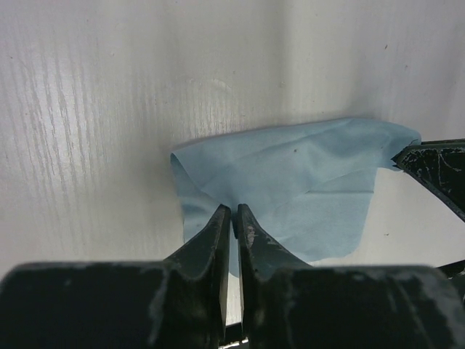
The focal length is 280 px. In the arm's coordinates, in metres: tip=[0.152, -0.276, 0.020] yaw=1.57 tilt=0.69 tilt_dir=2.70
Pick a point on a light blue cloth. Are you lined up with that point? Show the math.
Light blue cloth: pixel (304, 177)
Going straight down, the gripper lands at: (226, 203)
Offset right in the image ≈ 0.048 m
Offset up in the image ≈ 0.011 m
Image right, in the arm's axes = (cos(yaw), sin(yaw)) = (cos(1.57), sin(1.57)) = (0.001, 1.000)
Image up, in the arm's axes = (-sin(yaw), cos(yaw)) = (-1.000, 0.001)
Move = offset right × image right + offset up × image up = 0.048 × (0.001, 1.000) + 0.011 × (-1.000, 0.001) = (-0.011, 0.048) m
New position = tip + move = (0.152, -0.276) + (-0.011, 0.048) = (0.141, -0.228) m
Distance to move = √((-0.011)² + 0.048²) = 0.049 m
Lined up (within 0.02 m)? 0.049 ≥ 0.02, so no
